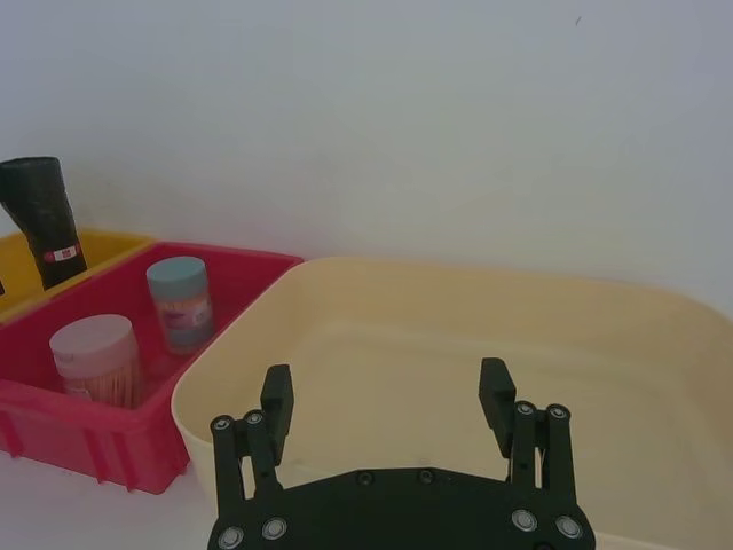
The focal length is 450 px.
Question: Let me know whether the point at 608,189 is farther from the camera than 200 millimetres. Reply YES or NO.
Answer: YES

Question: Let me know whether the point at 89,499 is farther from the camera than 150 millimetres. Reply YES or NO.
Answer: YES

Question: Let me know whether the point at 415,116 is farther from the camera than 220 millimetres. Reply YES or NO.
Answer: YES

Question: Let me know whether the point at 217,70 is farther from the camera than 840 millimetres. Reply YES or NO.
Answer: NO

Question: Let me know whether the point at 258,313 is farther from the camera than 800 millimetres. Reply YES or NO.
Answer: NO

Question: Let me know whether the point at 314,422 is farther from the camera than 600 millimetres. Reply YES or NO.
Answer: NO

